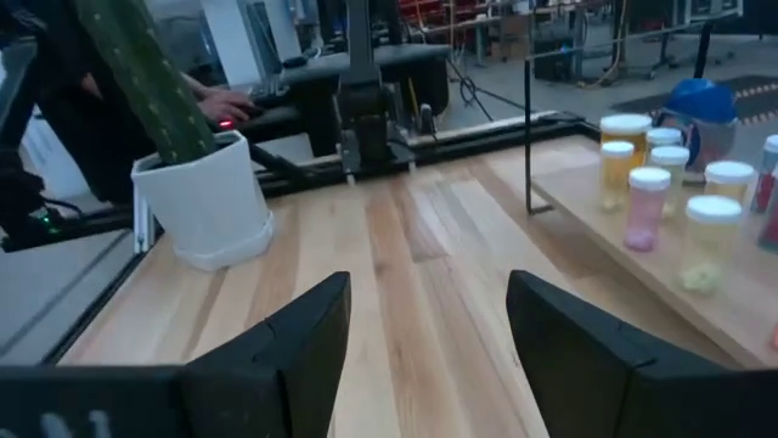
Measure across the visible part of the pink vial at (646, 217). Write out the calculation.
Actual span ≈ 6.7 cm
Opposite edges: (644, 251), (650, 166)
Span in the image = √((650 − 644)² + (251 − 166)²) = 85 px
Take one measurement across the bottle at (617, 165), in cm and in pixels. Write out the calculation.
Actual span ≈ 6.3 cm
Opposite edges: (617, 141), (617, 208)
Span in the image = 208 − 141 = 67 px
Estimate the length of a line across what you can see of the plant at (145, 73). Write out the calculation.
Actual span ≈ 5.9 cm
Opposite edges: (120, 87), (168, 62)
Span in the image = √((168 − 120)² + (87 − 62)²) = 54 px
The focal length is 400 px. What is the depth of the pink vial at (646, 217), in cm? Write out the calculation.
Depth = focal length × actual span ÷ span in the image = 400 × 6.7 ÷ 85 = 31.5 cm
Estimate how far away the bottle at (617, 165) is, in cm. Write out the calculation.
Depth = focal length × actual span ÷ span in the image = 400 × 6.3 ÷ 67 = 37.6 cm
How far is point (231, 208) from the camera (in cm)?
47.1
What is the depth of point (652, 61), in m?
4.53
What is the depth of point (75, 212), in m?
0.71
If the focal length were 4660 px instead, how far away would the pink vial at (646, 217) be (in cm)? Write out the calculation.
Depth = focal length × actual span ÷ span in the image = 4660 × 6.7 ÷ 85 = 367.3 cm
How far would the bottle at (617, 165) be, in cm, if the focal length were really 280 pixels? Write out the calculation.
Depth = focal length × actual span ÷ span in the image = 280 × 6.3 ÷ 67 = 26.3 cm
